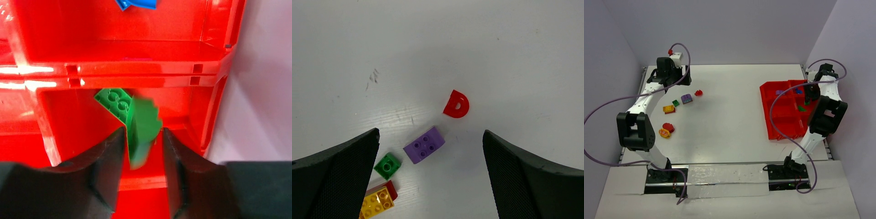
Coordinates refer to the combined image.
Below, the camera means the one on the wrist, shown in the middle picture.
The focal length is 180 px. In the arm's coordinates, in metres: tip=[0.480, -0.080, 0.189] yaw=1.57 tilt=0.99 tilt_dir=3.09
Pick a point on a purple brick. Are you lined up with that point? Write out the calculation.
Purple brick: at (424, 145)
Going straight down, the gripper lands at: (428, 131)
Gap right in the image ≈ -0.006 m
Gap up in the image ≈ -0.021 m
Image right, in the arm's axes = (cos(yaw), sin(yaw)) = (cos(1.57), sin(1.57)) = (0.001, 1.000)
Image up, in the arm's axes = (-sin(yaw), cos(yaw)) = (-1.000, 0.001)
Move = gap right × image right + gap up × image up = -0.006 × (0.001, 1.000) + (-0.021) × (-1.000, 0.001) = (0.021, -0.006) m
Goal = tip + move = (0.480, -0.080) + (0.021, -0.006) = (0.501, -0.086) m
Length of the move = √(0.021² + (-0.006)²) = 0.022 m
Lined up (within 0.02 m)? 0.022 ≥ 0.02, so no
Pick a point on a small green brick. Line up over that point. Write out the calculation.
Small green brick: at (387, 166)
Going straight down, the gripper lands at: (428, 131)
Gap right in the image ≈ -0.066 m
Gap up in the image ≈ -0.059 m
Image right, in the arm's axes = (cos(yaw), sin(yaw)) = (cos(1.57), sin(1.57)) = (0.001, 1.000)
Image up, in the arm's axes = (-sin(yaw), cos(yaw)) = (-1.000, 0.001)
Move = gap right × image right + gap up × image up = -0.066 × (0.001, 1.000) + (-0.059) × (-1.000, 0.001) = (0.059, -0.066) m
Goal = tip + move = (0.480, -0.080) + (0.059, -0.066) = (0.539, -0.146) m
Length of the move = √(0.059² + (-0.066)²) = 0.089 m
Already lined up (within 0.02 m)? 0.089 ≥ 0.02, so no
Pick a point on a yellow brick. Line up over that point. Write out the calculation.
Yellow brick: at (376, 203)
Going straight down, the gripper lands at: (428, 131)
Gap right in the image ≈ -0.078 m
Gap up in the image ≈ -0.111 m
Image right, in the arm's axes = (cos(yaw), sin(yaw)) = (cos(1.57), sin(1.57)) = (0.001, 1.000)
Image up, in the arm's axes = (-sin(yaw), cos(yaw)) = (-1.000, 0.001)
Move = gap right × image right + gap up × image up = -0.078 × (0.001, 1.000) + (-0.111) × (-1.000, 0.001) = (0.111, -0.078) m
Goal = tip + move = (0.480, -0.080) + (0.111, -0.078) = (0.591, -0.158) m
Length of the move = √(0.111² + (-0.078)²) = 0.136 m
Already lined up (within 0.02 m)? 0.136 ≥ 0.02, so no
